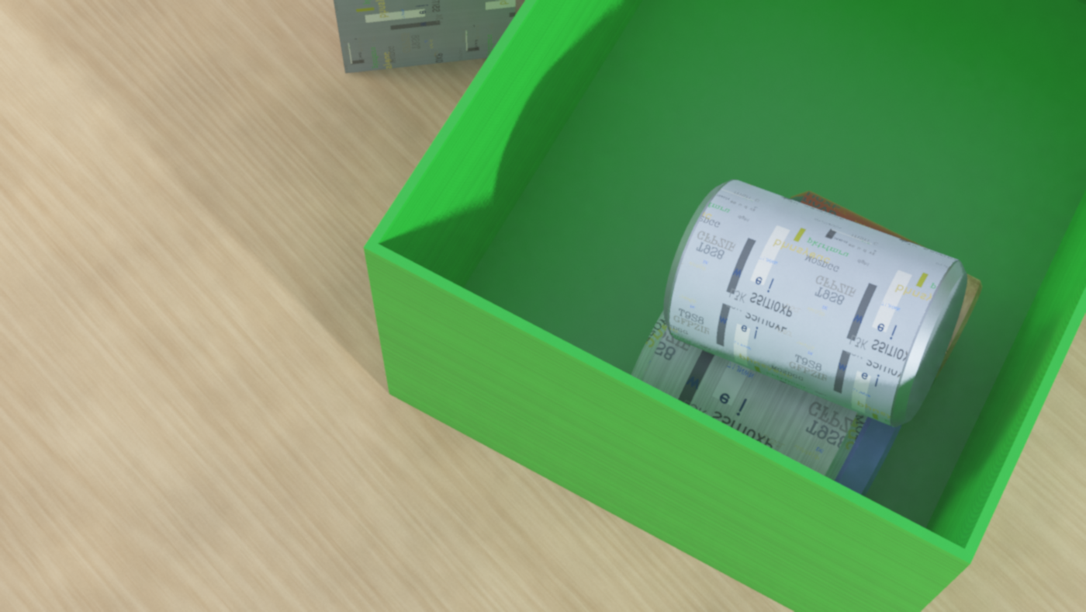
I want to know how far the can at (814, 300) is from the camera. In m, please. Roughly is fine. Number only.
0.68

I want to know how far the surface at (1008, 210) is from the camera. In m, please. Roughly is fine. Number only.
0.86

I want to know how far the surface at (587, 100) is from the camera. In m, please. Roughly is fine. Number only.
0.88

I want to know how far the surface at (643, 49) is from the camera. In m, please. Roughly is fine. Number only.
0.89

